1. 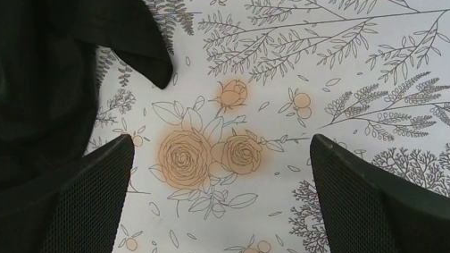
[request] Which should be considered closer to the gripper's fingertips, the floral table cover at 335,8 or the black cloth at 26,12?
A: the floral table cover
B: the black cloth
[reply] A
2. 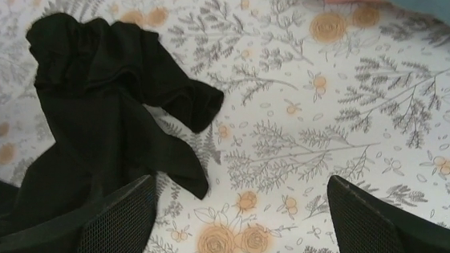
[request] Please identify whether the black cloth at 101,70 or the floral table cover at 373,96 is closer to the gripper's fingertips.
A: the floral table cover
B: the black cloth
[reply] A
